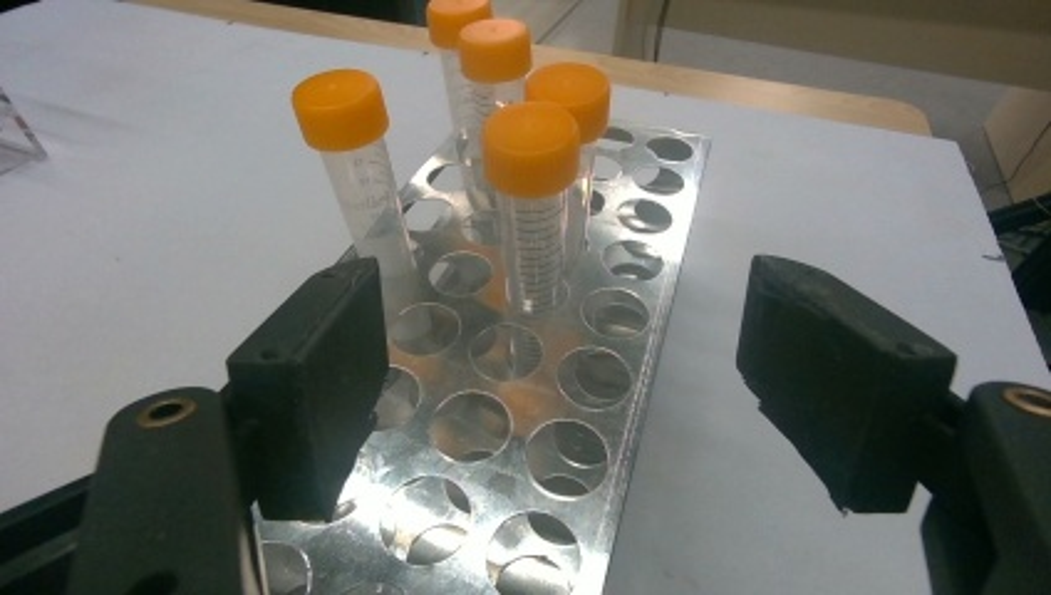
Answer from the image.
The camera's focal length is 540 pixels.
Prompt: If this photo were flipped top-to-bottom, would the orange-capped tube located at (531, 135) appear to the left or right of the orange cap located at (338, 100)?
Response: right

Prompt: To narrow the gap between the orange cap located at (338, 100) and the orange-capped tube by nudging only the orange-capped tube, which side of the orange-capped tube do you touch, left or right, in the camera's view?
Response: right

